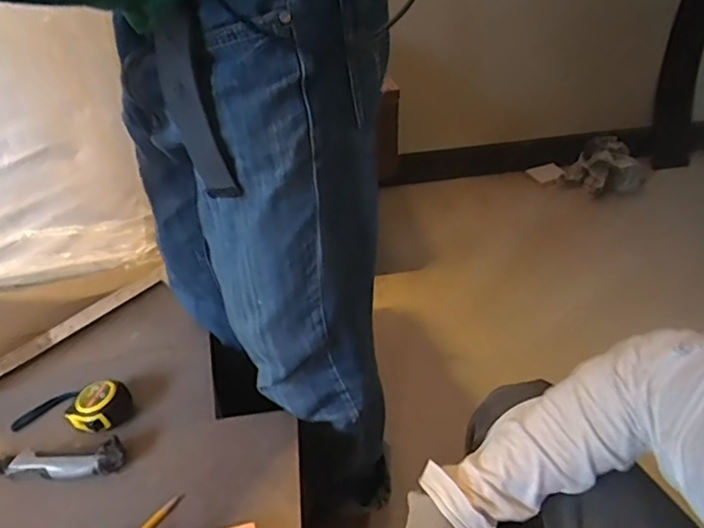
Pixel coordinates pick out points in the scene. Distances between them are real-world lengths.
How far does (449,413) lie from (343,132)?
30.08 inches

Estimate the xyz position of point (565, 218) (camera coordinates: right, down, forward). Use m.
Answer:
(0.613, -0.131, 1.601)

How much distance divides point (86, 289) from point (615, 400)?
2.790 ft

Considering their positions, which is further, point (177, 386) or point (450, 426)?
point (450, 426)

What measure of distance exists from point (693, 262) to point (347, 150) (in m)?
1.247

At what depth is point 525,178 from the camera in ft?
5.311

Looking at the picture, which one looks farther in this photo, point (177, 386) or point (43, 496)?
point (177, 386)

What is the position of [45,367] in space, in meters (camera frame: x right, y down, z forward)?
(-0.440, 0.149, 0.828)

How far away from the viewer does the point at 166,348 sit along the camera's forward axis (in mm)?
823

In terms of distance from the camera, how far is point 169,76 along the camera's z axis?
0.505 m

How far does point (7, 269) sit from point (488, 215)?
1.184 m

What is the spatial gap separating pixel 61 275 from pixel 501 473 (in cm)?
83.0

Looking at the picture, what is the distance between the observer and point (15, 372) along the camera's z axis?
81.9 cm

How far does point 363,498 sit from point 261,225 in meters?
0.509

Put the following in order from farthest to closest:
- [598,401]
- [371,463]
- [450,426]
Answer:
1. [450,426]
2. [371,463]
3. [598,401]

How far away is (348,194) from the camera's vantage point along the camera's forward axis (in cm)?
63.2

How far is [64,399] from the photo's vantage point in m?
0.764

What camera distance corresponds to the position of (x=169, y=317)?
860 mm

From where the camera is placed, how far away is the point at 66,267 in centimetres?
98.8

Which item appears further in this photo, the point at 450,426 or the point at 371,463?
the point at 450,426

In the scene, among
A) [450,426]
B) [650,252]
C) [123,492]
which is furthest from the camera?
[650,252]

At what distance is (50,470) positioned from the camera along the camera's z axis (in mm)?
668

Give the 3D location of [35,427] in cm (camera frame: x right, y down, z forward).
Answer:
(-40.0, 20.6, 72.7)
